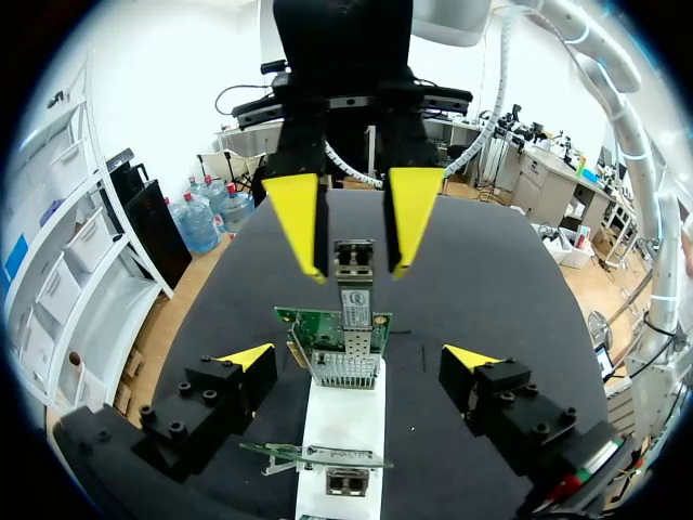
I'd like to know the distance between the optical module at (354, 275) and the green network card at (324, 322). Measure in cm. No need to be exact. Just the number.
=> 5
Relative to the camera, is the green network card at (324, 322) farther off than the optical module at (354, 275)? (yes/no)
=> Yes.
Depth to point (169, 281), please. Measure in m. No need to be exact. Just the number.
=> 1.21
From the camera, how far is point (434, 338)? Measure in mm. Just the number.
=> 265
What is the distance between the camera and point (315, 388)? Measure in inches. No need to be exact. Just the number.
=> 8
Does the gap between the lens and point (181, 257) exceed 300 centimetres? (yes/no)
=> No.
